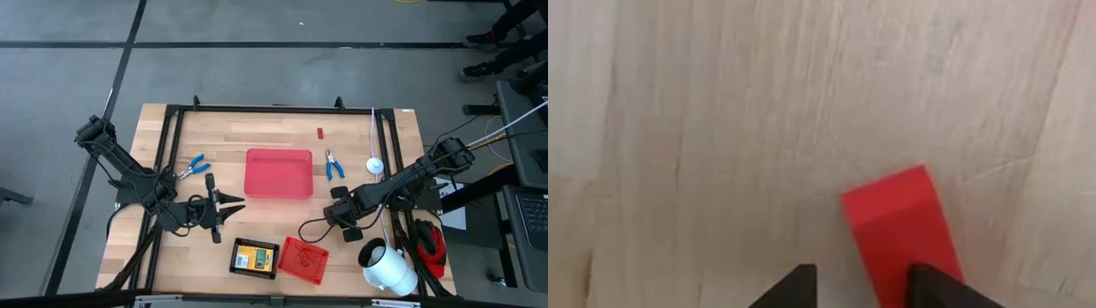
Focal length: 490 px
Prompt: Euclidean distance, fingertips → the small red block at [894, 236]?
Response: Around 1.4 cm

